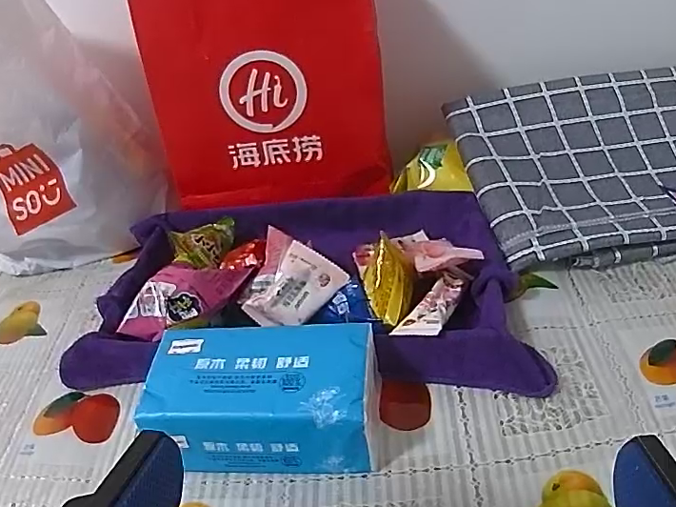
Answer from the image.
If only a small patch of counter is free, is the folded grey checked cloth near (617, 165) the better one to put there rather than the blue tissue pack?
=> no
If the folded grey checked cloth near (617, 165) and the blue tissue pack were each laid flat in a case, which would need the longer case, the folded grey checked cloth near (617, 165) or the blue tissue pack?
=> the folded grey checked cloth
